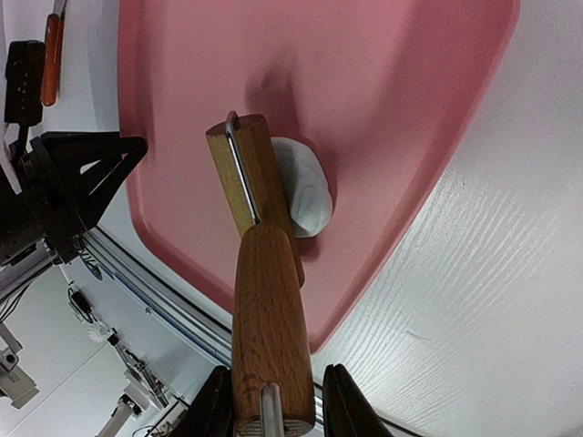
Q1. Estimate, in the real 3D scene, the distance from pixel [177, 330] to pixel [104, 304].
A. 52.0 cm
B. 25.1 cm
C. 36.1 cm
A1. C

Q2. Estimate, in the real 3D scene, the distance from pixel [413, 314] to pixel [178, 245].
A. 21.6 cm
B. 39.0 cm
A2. A

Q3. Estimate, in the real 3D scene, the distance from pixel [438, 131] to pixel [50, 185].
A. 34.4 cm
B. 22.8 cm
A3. B

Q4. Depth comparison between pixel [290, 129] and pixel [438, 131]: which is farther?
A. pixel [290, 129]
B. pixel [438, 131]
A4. A

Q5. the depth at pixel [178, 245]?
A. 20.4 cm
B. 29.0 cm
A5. B

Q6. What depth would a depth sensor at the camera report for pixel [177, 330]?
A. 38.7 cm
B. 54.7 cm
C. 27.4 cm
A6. A

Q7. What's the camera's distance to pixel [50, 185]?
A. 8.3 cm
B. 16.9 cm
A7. B

